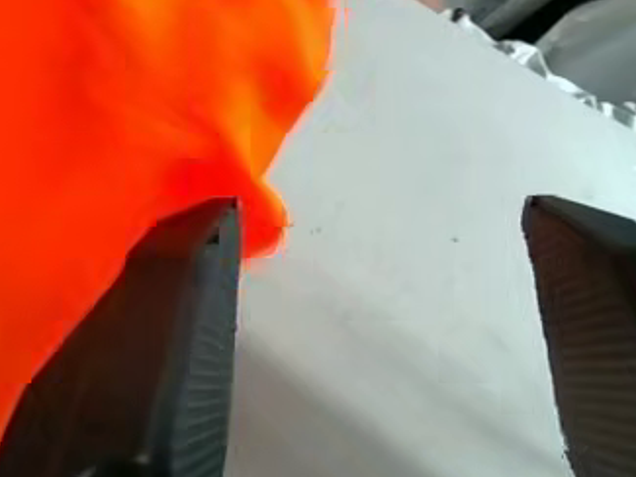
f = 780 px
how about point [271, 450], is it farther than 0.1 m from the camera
Yes.

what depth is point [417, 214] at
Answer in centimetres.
37.2 cm.

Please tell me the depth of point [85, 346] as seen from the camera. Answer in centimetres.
6.9 cm.

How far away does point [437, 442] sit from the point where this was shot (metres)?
0.271 m.

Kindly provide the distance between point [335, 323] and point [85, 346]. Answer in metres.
0.223 m.

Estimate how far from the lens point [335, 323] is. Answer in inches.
11.4 in.

